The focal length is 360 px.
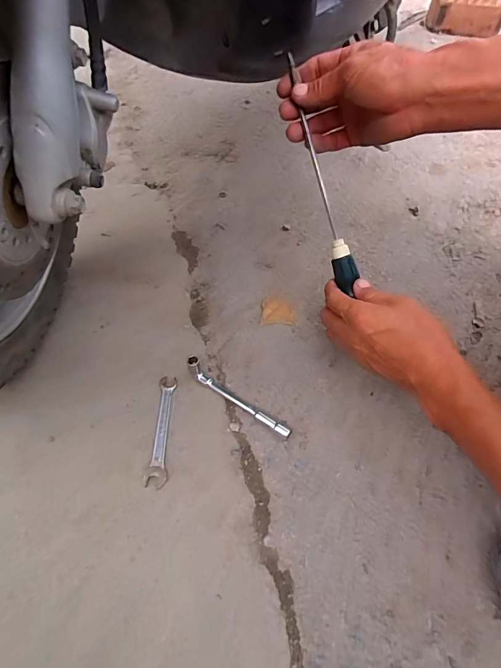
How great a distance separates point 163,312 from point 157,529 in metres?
0.258

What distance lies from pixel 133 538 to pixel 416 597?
0.248m

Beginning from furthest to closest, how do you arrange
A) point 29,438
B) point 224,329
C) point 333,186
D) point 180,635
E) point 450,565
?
point 333,186 → point 224,329 → point 29,438 → point 450,565 → point 180,635

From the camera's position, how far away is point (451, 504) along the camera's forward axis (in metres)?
0.357

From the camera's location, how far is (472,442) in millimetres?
295

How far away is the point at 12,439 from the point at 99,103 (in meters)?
0.328

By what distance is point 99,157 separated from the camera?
337 millimetres

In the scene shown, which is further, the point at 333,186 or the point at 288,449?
the point at 333,186

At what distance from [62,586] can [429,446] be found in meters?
0.371

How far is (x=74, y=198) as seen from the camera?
0.300 m

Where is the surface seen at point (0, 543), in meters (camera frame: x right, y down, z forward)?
(-0.212, 0.177, 0.309)

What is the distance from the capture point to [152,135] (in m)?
0.762

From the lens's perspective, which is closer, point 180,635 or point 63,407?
point 180,635

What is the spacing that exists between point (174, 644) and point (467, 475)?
0.313 m

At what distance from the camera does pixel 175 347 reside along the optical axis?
0.448 metres

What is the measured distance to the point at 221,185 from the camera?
25.79 inches

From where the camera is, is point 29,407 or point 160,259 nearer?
point 29,407

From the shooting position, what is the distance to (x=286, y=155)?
2.358 ft

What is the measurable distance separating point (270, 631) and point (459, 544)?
0.615 ft

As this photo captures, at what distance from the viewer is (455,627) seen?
0.295m

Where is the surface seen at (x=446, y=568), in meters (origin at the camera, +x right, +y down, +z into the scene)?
(0.173, 0.207, 0.321)

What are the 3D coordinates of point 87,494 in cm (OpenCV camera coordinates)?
(-15.3, 15.1, 34.2)

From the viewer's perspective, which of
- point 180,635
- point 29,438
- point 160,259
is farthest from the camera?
point 160,259
